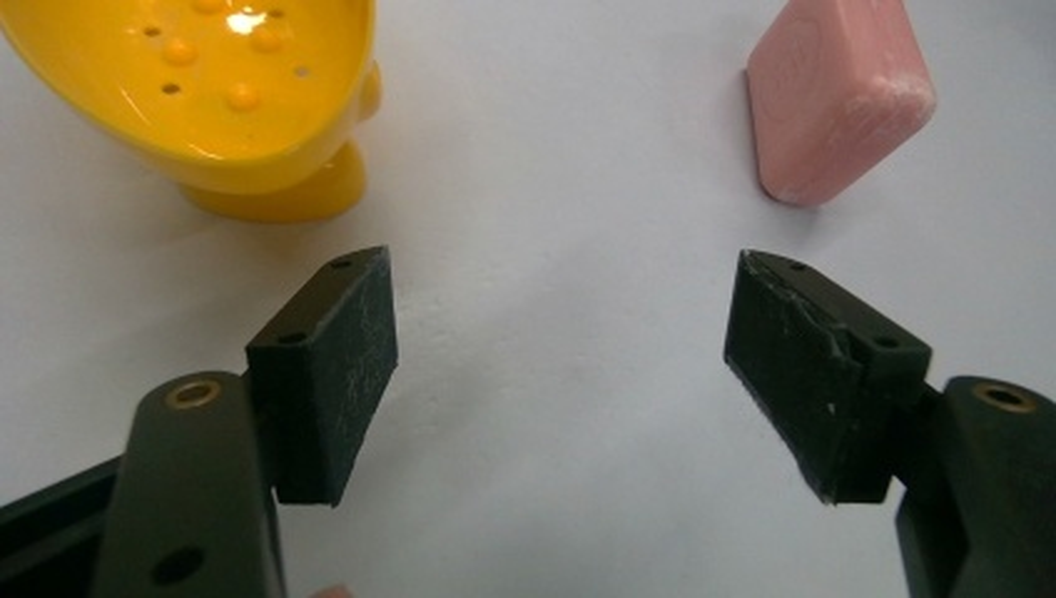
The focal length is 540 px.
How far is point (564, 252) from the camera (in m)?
0.17
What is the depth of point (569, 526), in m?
0.13
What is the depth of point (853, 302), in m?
0.09
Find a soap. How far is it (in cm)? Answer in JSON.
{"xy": [840, 90], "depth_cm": 16.1}
